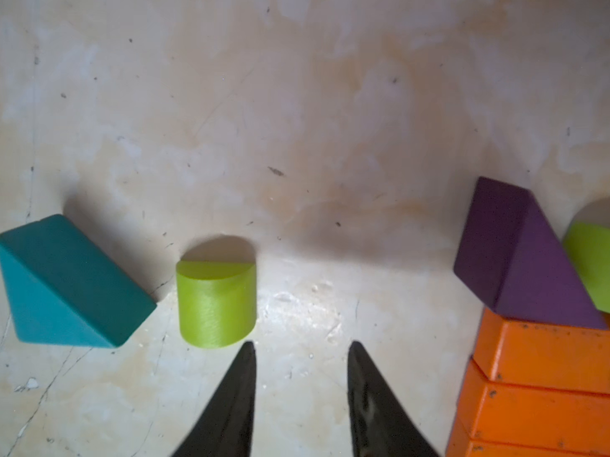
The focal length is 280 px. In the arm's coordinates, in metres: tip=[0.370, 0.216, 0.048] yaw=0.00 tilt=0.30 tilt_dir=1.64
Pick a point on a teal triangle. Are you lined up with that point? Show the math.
Teal triangle: at (66, 285)
Where the gripper would land: (298, 303)
Offset right in the image ~ -0.092 m
Offset up in the image ~ 0.017 m
Image right, in the arm's axes = (cos(yaw), sin(yaw)) = (cos(0.00), sin(0.00)) = (1.000, 0.000)
Image up, in the arm's axes = (-sin(yaw), cos(yaw)) = (0.000, 1.000)
Move = offset right * image right + offset up * image up = -0.092 * (1.000, 0.000) + 0.017 * (0.000, 1.000) = (-0.092, 0.017) m
New position = tip + move = (0.370, 0.216) + (-0.092, 0.017) = (0.278, 0.233) m
Distance to move = sqrt((-0.092)**2 + 0.017**2) = 0.094 m
Lined up (within 0.02 m)? 0.094 >= 0.02, so no
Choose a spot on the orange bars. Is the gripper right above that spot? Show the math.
Orange bars: at (588, 358)
Where the gripper would land: (298, 303)
Offset right in the image ~ 0.123 m
Offset up in the image ~ -0.014 m
Image right, in the arm's axes = (cos(yaw), sin(yaw)) = (cos(0.00), sin(0.00)) = (1.000, 0.000)
Image up, in the arm's axes = (-sin(yaw), cos(yaw)) = (0.000, 1.000)
Move = offset right * image right + offset up * image up = 0.123 * (1.000, 0.000) + (-0.014) * (0.000, 1.000) = (0.123, -0.014) m
New position = tip + move = (0.370, 0.216) + (0.123, -0.014) = (0.493, 0.202) m
Distance to move = sqrt(0.123**2 + (-0.014)**2) = 0.124 m
Lined up (within 0.02 m)? 0.124 >= 0.02, so no
